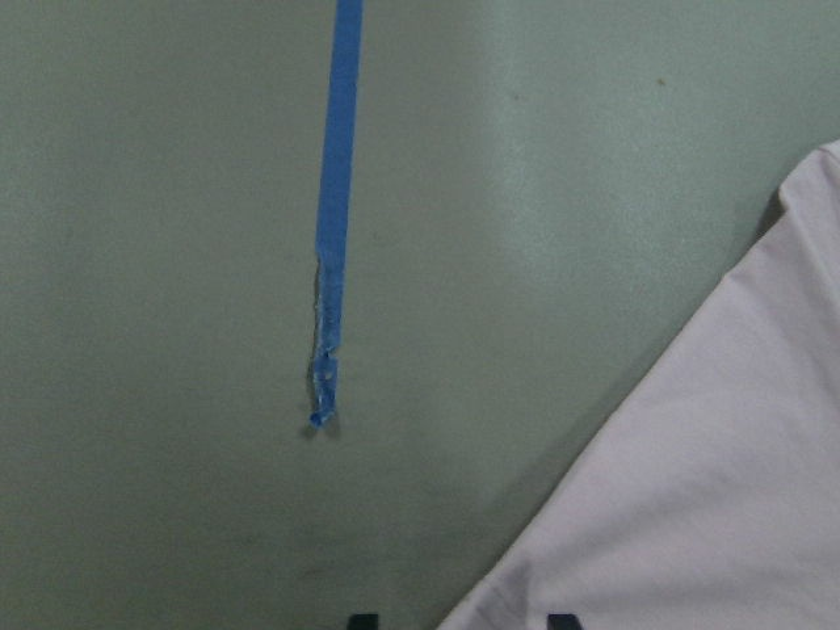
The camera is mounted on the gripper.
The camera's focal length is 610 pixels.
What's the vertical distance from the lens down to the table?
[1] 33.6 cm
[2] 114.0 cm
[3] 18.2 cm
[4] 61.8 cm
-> [3]
